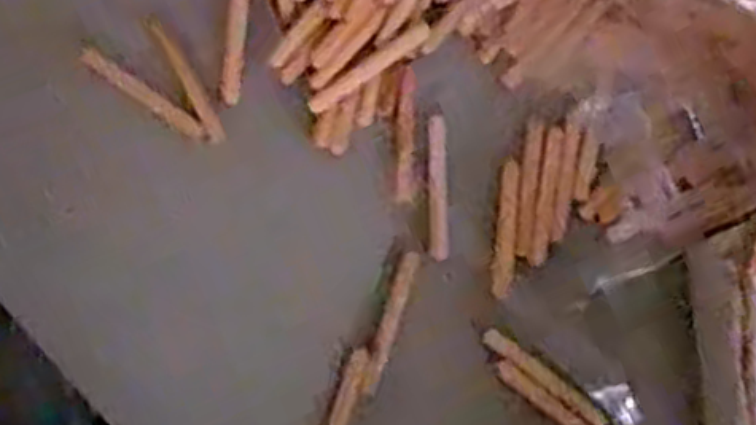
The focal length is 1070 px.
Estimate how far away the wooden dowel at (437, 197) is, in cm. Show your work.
Edge pixels: (439, 113), (438, 261)
Real size ≈ 5.1 cm
Size in pixels = sqrt((439 - 438)^2 + (261 - 113)^2) = 148 px
Depth = focal length * real size / size in pixels = 1070 * 5.1 / 148 = 36.9 cm
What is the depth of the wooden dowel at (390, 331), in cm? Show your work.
Edge pixels: (416, 250), (370, 394)
Real size ≈ 5.0 cm
Size in pixels = sqrt((416 - 370)^2 + (394 - 250)^2) = 151 px
Depth = focal length * real size / size in pixels = 1070 * 5.0 / 151 = 35.4 cm
